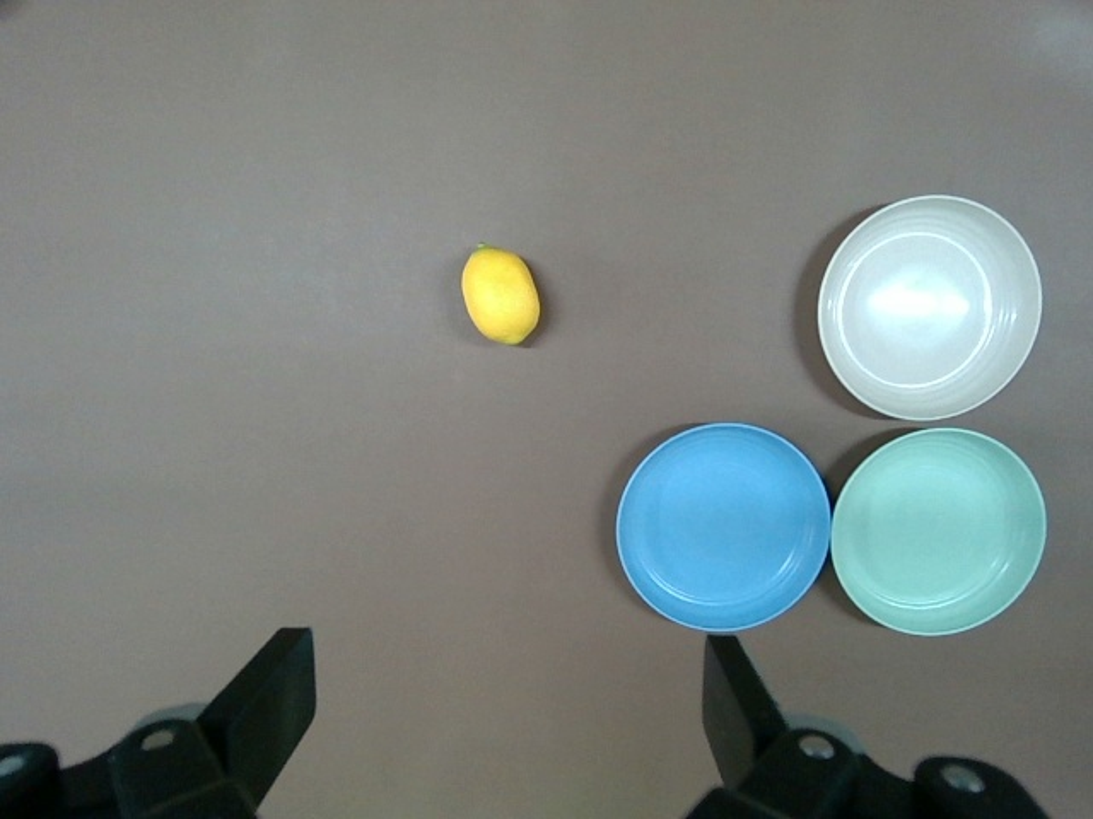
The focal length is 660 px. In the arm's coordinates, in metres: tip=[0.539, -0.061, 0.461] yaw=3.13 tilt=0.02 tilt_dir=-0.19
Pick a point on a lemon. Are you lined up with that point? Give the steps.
Lemon: at (499, 289)
Spot straight below the gripper: (551, 441)
Gap right in the image ~ -0.039 m
Gap up in the image ~ 0.135 m
Image right, in the arm's axes = (cos(yaw), sin(yaw)) = (cos(3.13), sin(3.13)) = (-1.000, 0.012)
Image up, in the arm's axes = (-sin(yaw), cos(yaw)) = (-0.012, -1.000)
Move = gap right * image right + gap up * image up = -0.039 * (-1.000, 0.012) + 0.135 * (-0.012, -1.000) = (0.037, -0.135) m
Goal = tip + move = (0.539, -0.061) + (0.037, -0.135) = (0.576, -0.196) m
Length of the move = sqrt(0.037**2 + (-0.135)**2) = 0.140 m
Lined up (within 0.02 m)? 0.140 >= 0.02, so no
